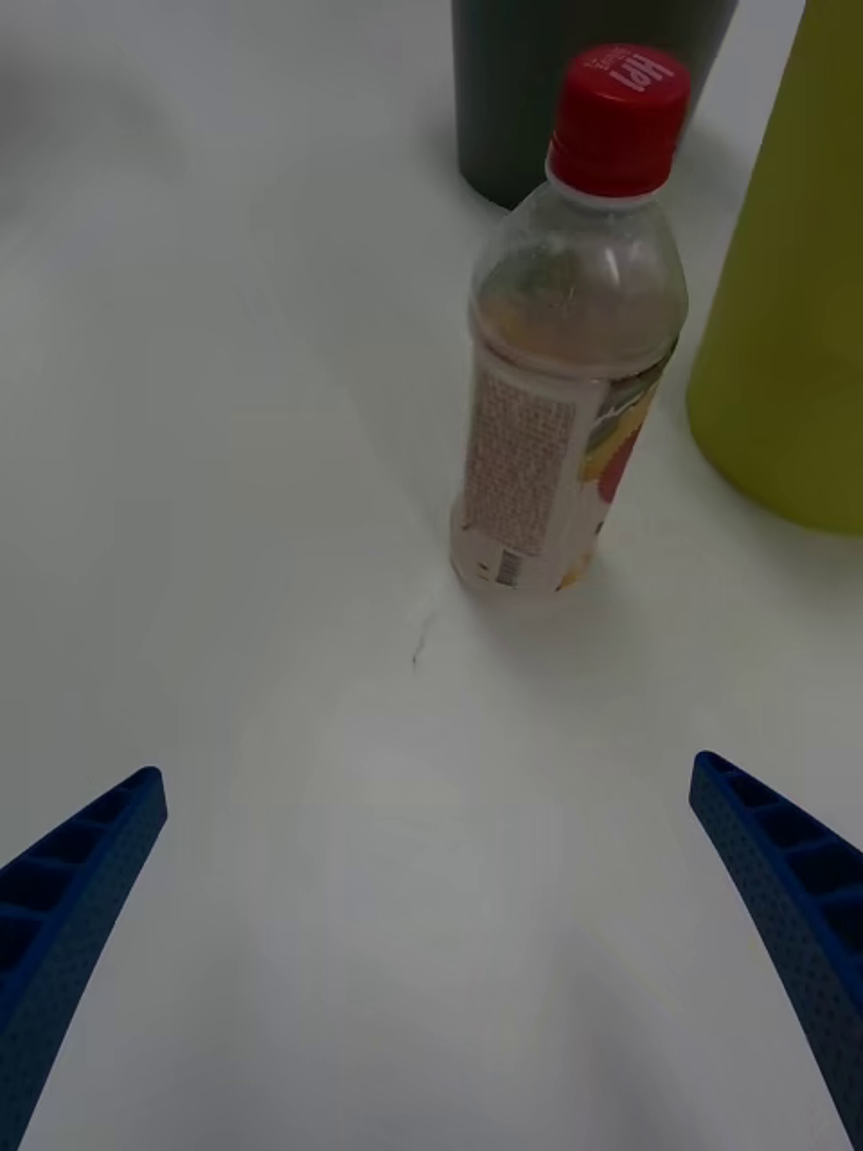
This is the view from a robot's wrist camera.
Query: Set the gripper width for the bottle: how wide is it (mm)? Digits only.
Result: 63
Query: Give me the range from the camera to the bottle. Use mm. Digits only.
Result: 199
